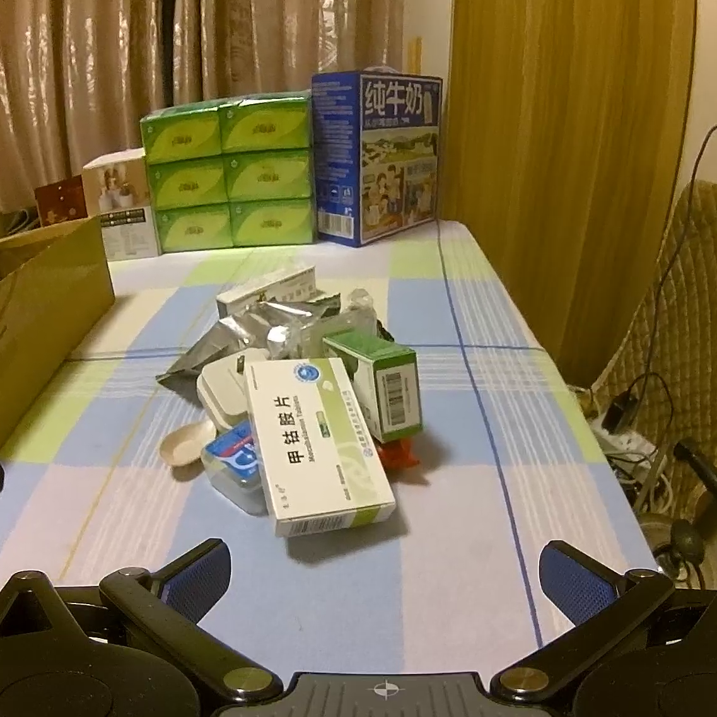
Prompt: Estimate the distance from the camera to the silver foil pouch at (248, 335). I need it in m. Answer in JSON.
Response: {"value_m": 0.427}

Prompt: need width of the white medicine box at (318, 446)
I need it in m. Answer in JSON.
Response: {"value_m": 0.073}

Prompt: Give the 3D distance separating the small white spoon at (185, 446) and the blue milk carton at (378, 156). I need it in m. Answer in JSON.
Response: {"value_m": 0.539}

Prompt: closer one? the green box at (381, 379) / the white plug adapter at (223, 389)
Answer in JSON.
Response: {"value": "green box"}

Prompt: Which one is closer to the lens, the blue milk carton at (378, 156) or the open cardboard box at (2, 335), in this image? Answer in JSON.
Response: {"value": "open cardboard box"}

